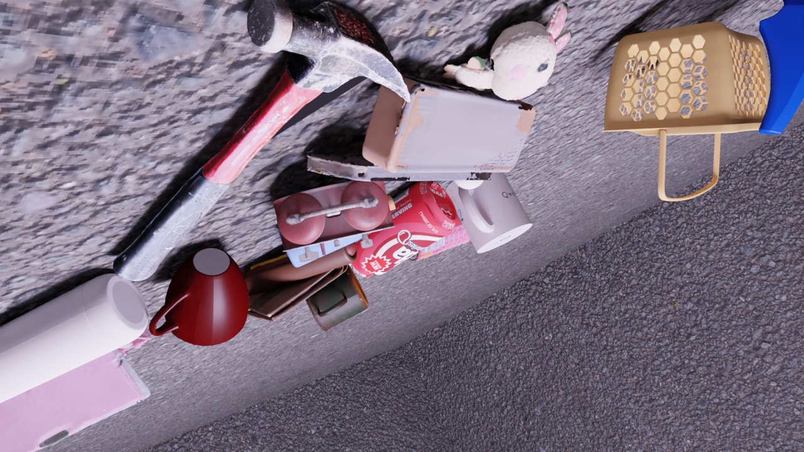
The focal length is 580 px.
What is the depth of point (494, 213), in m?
0.734
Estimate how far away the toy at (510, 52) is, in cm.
46.9
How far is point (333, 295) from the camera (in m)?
0.868
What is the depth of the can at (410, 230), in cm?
72.8
